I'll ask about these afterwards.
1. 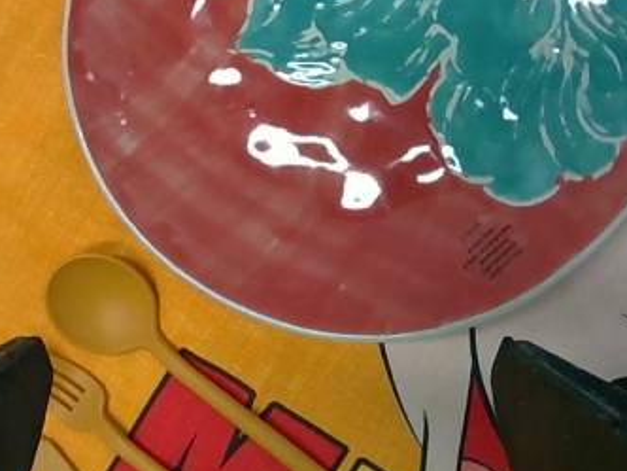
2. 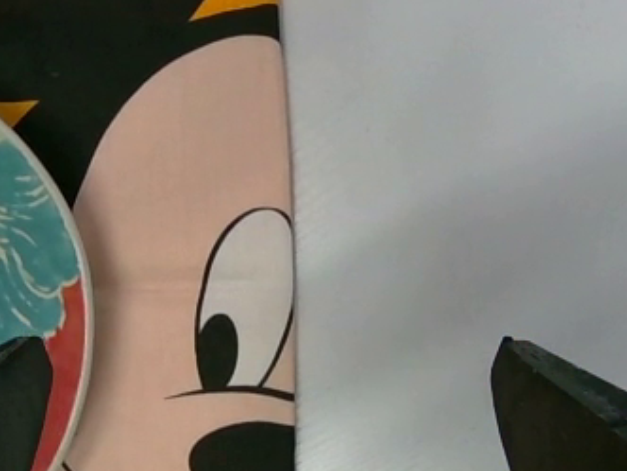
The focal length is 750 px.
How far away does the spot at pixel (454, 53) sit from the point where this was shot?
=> It's 30.1 centimeters away.
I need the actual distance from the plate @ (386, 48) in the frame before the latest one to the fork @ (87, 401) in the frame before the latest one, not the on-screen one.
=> 18.0 centimeters
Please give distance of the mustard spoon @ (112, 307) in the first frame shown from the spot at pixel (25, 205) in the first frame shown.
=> It's about 5.7 centimeters.
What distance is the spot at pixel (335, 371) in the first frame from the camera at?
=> The spot at pixel (335, 371) in the first frame sits about 28.2 centimeters away.
